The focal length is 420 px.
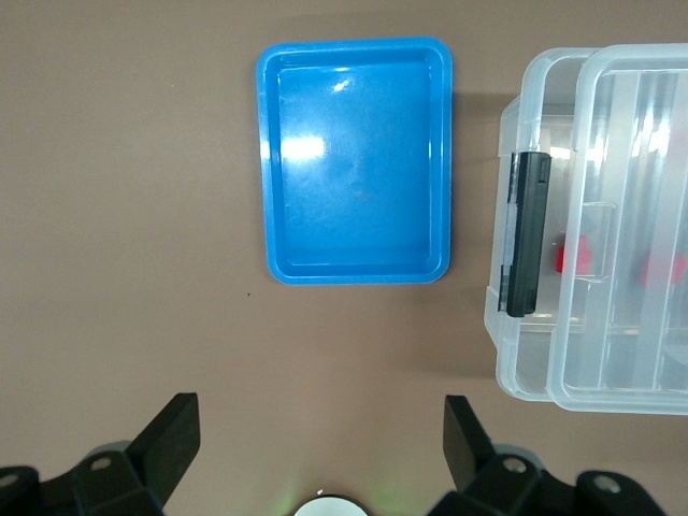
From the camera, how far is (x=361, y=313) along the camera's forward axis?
64.8cm

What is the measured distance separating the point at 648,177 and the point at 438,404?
431 mm

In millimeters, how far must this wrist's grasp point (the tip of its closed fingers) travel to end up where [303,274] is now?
461

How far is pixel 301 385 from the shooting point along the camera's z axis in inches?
26.61

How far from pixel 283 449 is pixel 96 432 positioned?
32.4 centimetres

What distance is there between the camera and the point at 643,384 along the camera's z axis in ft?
1.625

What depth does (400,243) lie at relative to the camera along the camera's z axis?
62.3 centimetres

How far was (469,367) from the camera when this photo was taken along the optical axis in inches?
25.86

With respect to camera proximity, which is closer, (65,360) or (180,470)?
(180,470)

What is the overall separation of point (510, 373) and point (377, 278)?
0.219 meters

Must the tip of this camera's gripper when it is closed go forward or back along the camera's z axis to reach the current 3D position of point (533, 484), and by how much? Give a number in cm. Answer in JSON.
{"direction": "back", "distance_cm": 6.7}

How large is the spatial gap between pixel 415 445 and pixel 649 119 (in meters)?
0.560

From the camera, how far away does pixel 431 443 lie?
68.6 centimetres

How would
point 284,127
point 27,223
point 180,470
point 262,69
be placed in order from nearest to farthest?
1. point 180,470
2. point 262,69
3. point 284,127
4. point 27,223

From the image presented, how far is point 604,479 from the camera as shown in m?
0.096

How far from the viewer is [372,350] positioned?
659mm

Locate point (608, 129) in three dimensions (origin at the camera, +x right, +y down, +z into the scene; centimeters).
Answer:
(27.9, -14.2, 44.1)

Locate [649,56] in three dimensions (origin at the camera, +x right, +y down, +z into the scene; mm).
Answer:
(292, -199, 399)

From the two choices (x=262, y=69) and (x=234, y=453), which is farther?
(x=234, y=453)

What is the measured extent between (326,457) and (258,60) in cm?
62.3

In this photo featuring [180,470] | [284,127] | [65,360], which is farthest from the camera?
[65,360]

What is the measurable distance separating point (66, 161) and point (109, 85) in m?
0.133

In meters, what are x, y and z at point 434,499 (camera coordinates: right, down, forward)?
(0.149, 0.404, 0.705)

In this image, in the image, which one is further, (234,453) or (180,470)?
(234,453)

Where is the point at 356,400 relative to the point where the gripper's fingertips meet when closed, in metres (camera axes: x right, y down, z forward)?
(0.025, 0.162, 0.512)

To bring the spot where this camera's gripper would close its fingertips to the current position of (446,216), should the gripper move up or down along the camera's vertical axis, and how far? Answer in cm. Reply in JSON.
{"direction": "up", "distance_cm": 12.8}

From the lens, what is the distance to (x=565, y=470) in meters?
0.685
